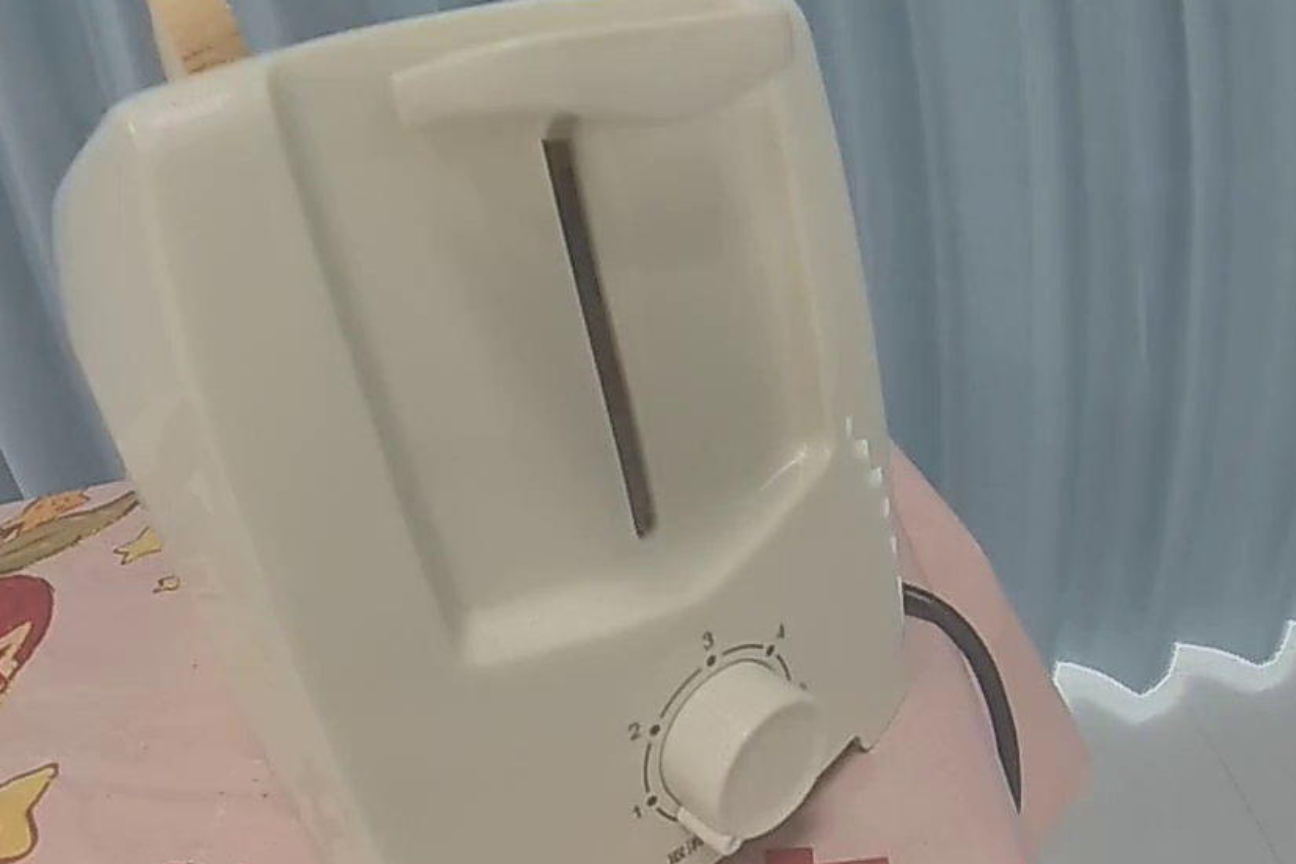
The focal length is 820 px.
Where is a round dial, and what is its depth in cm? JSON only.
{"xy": [731, 745], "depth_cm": 12.4}
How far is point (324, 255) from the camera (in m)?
0.086
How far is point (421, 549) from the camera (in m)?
0.100
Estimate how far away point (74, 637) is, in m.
0.317
